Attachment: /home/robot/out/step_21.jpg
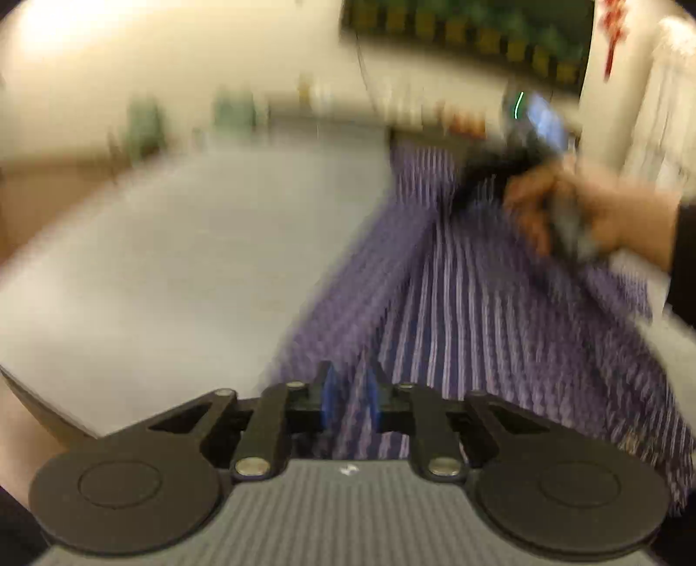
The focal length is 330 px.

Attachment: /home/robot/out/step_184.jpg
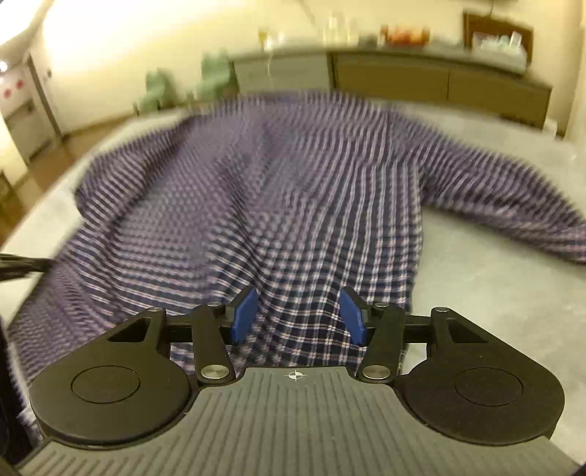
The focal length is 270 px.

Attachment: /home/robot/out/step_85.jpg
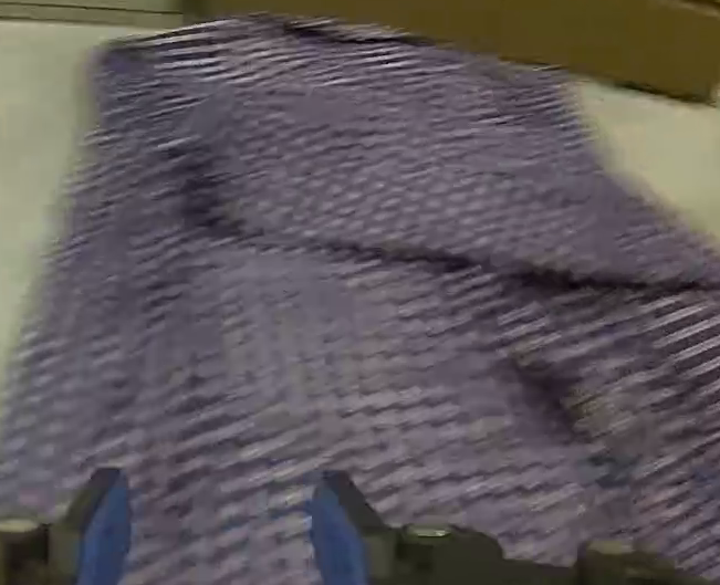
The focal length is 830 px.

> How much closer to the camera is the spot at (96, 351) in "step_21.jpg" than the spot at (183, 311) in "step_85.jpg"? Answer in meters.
0.134 metres
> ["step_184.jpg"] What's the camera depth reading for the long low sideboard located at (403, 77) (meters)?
Approximately 1.081 metres
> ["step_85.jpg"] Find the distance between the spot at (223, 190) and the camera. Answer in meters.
Approximately 0.446 metres
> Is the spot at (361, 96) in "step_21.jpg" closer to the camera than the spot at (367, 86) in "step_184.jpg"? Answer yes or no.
No
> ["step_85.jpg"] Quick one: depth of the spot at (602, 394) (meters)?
Approximately 0.374 metres
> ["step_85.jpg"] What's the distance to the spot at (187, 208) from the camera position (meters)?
Approximately 0.427 metres
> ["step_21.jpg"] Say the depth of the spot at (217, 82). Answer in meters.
Approximately 1.615 metres
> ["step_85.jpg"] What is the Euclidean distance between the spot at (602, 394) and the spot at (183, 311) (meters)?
Approximately 0.196 metres
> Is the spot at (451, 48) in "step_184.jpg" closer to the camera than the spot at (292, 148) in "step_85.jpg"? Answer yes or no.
No
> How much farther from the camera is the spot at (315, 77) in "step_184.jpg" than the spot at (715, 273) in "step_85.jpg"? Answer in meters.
0.828 metres
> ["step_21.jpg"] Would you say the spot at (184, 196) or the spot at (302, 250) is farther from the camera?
The spot at (184, 196)
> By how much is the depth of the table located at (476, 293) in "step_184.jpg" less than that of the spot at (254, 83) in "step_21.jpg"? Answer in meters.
1.439 metres
